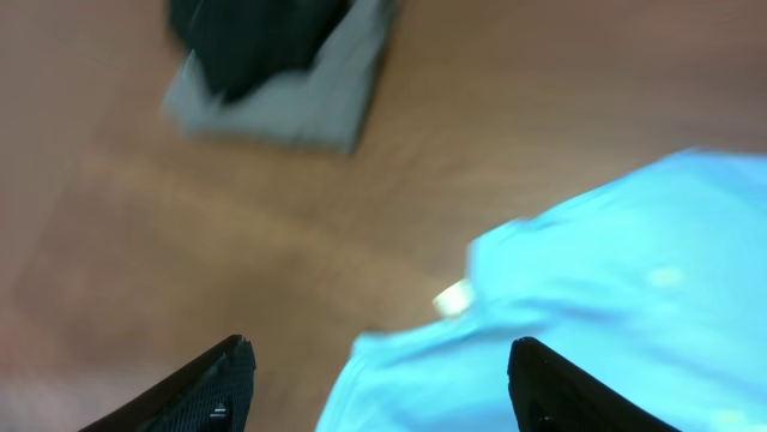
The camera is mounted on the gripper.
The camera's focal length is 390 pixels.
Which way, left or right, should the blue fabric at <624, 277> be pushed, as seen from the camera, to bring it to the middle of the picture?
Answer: left
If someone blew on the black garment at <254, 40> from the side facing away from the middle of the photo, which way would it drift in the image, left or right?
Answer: right
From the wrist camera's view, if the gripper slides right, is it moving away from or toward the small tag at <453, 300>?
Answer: toward
